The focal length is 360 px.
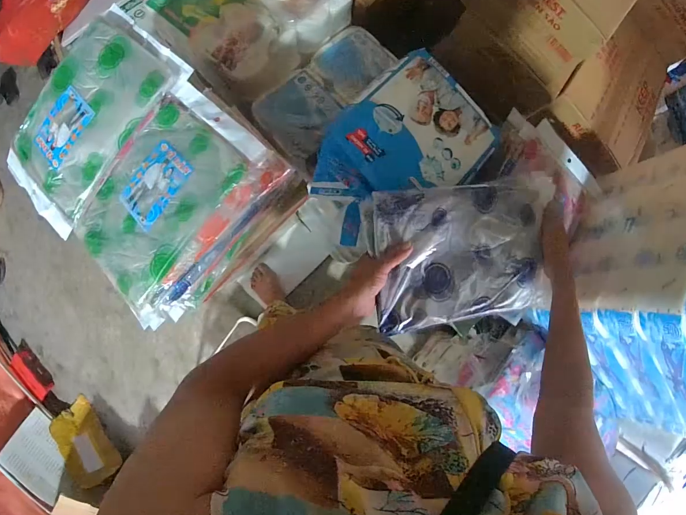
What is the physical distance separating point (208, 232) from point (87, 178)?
0.221 m

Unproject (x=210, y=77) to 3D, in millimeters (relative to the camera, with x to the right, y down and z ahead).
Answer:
(-314, -423, 722)

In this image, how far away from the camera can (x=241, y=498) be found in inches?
6.25

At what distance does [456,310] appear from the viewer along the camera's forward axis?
0.522 m

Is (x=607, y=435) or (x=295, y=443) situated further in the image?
(x=607, y=435)

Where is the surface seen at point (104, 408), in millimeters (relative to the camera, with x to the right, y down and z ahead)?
(-1030, 695, 1195)

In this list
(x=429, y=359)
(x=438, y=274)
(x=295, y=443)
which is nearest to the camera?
(x=295, y=443)

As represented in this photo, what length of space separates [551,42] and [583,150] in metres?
0.317

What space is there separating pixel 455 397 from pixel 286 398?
5.51 inches

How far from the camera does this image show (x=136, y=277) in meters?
0.449

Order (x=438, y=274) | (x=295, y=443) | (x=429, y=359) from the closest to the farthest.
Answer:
1. (x=295, y=443)
2. (x=438, y=274)
3. (x=429, y=359)

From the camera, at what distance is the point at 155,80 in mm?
418

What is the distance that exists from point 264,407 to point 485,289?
0.391 meters

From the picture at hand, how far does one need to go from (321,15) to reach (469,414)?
88.2 centimetres

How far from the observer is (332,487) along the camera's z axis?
0.171 metres

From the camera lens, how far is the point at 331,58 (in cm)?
79.0

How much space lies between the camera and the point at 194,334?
122.2 cm

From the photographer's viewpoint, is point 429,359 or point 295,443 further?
point 429,359

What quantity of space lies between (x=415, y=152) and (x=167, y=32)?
0.752m

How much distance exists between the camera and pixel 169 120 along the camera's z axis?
0.472 metres

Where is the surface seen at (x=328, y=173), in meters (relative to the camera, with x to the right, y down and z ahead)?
(-0.022, -0.135, 0.562)

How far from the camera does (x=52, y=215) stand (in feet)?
1.414

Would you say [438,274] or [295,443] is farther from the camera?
[438,274]
